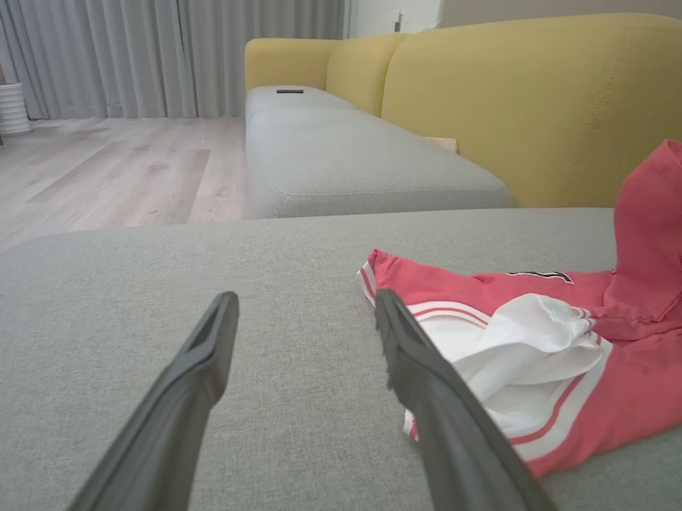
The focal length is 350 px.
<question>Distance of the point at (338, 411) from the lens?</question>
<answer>Roughly 21.2 centimetres from the viewpoint.</answer>
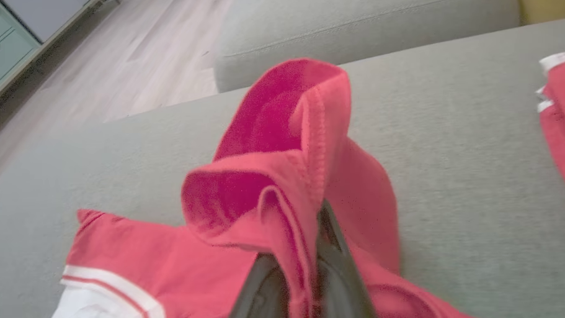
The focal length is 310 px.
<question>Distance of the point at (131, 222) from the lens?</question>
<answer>Roughly 27.4 centimetres from the viewpoint.</answer>
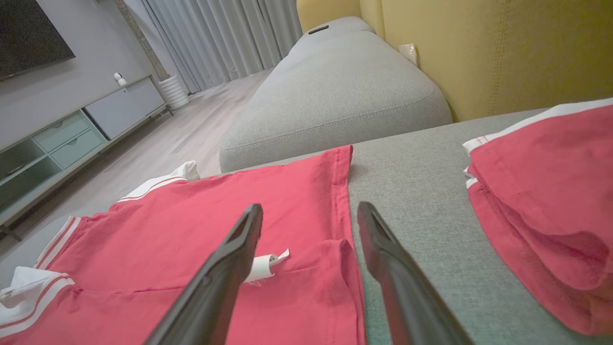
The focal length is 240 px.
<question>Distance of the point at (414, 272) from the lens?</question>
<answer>Roughly 7.0 centimetres from the viewpoint.</answer>
